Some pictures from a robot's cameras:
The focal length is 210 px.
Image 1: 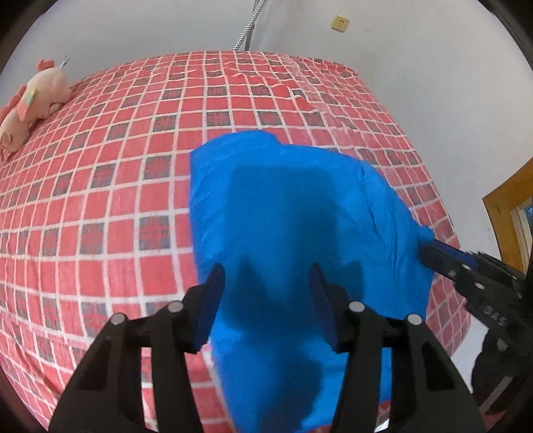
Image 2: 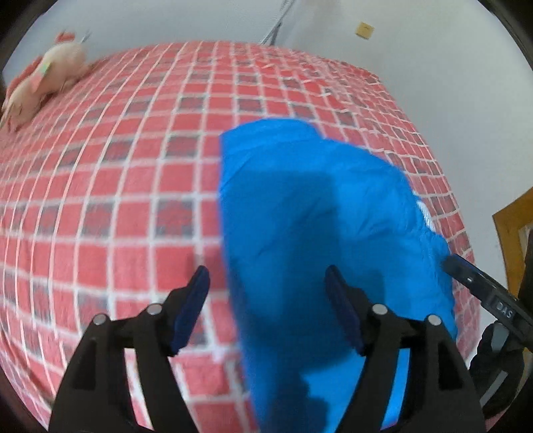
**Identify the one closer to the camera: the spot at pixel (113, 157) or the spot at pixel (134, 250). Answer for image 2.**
the spot at pixel (134, 250)

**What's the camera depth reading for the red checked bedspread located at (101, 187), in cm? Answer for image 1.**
22cm

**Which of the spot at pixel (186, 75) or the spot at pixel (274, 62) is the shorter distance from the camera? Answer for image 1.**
the spot at pixel (186, 75)

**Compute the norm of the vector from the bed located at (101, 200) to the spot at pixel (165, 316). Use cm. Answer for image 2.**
19cm

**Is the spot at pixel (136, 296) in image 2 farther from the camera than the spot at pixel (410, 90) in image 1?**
no

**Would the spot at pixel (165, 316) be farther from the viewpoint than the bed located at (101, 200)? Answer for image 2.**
no

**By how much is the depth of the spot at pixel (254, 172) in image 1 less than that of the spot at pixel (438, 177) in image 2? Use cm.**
18cm

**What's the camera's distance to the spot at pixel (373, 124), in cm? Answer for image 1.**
43cm

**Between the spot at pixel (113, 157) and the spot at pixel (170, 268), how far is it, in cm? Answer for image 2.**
17cm

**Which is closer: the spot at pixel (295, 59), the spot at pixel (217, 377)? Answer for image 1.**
the spot at pixel (217, 377)

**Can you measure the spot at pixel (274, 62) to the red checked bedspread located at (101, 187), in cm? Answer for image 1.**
57cm

